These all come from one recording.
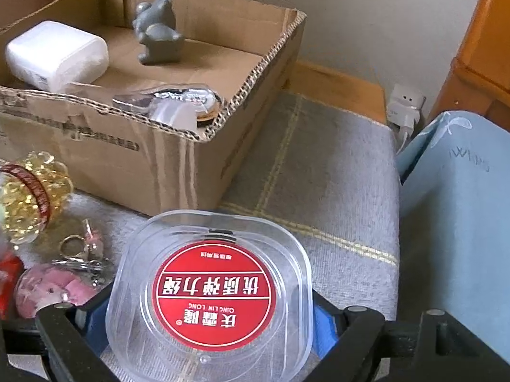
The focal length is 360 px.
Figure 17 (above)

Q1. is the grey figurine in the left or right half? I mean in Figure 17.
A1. left

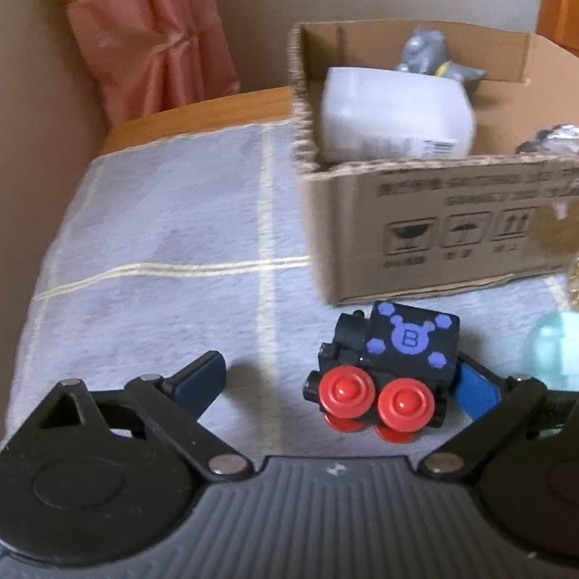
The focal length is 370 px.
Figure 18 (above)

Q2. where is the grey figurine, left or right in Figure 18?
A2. right

